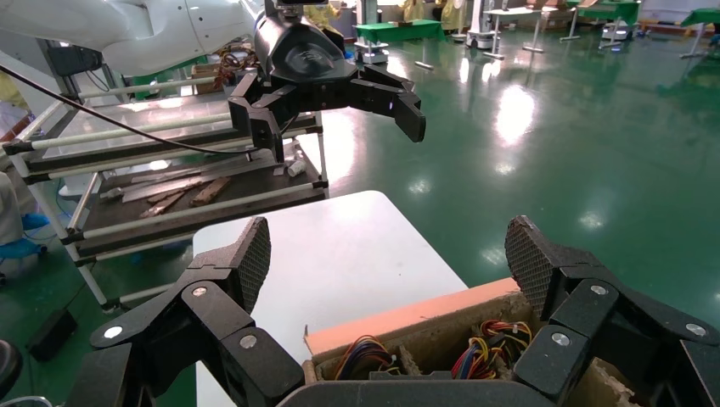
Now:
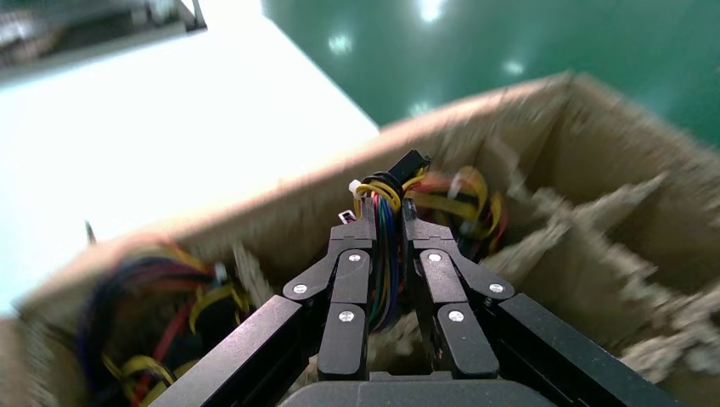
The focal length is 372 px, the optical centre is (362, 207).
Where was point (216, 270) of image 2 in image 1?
[392, 355]
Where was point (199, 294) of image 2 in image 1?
[383, 367]
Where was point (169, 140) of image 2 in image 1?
[312, 271]
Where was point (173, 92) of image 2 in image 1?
[315, 237]
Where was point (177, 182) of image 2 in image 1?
[317, 303]
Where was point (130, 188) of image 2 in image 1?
[286, 303]
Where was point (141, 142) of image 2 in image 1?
[294, 271]
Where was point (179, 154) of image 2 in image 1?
[319, 283]
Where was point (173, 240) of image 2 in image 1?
[376, 337]
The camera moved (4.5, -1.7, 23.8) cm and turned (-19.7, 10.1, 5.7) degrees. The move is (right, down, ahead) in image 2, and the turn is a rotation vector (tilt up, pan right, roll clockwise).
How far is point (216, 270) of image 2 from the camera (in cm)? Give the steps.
Same point in image 1: (392, 355)
Lens distortion: small
With the camera's turn undone = (392, 355) rotated by (19.7, -10.1, -5.7) degrees = (333, 220)
Shift in x = 333 - 216 = 117 px
Pixels from centre = 333 - 362 = -29 px
Depth = (focal length · move right - pixels from centre · move ahead) / shift = (372 · 4.5 - (-29) · 23.8) / 117 = (1674 - (-690.2)) / 117 = 2364.2 / 117 = 20.2 cm
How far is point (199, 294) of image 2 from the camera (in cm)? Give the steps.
Same point in image 1: (383, 367)
Lens distortion: small
With the camera's turn undone = (383, 367) rotated by (19.7, -10.1, -5.7) degrees = (326, 231)
Shift in x = 326 - 199 = 127 px
Pixels from centre = 326 - 362 = -36 px
Depth = (focal length · move right - pixels from centre · move ahead) / shift = (372 · 4.5 - (-36) · 23.8) / 127 = (1674 - (-856.8)) / 127 = 2530.8 / 127 = 19.9 cm
